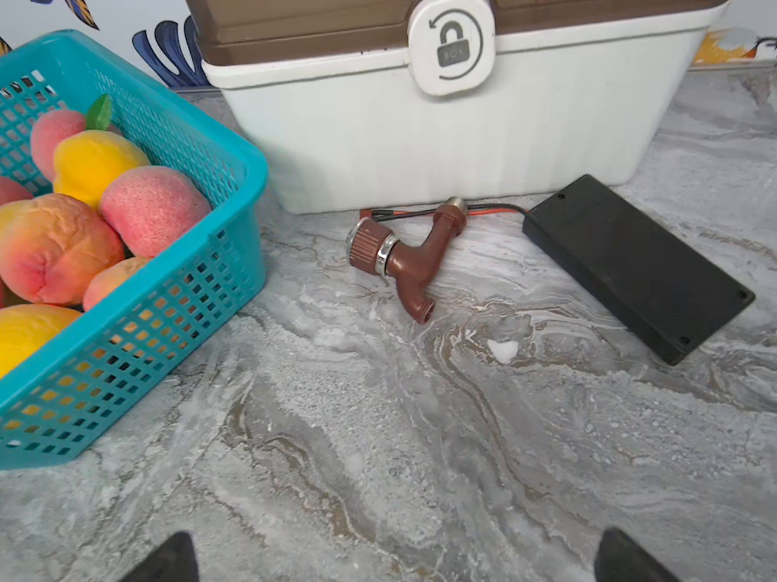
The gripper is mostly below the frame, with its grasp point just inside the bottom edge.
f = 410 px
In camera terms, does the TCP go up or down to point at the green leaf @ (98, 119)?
up
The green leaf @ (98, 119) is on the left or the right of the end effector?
left
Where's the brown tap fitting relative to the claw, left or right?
left
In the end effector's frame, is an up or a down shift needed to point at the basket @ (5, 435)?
Down.
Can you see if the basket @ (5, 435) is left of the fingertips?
Yes.
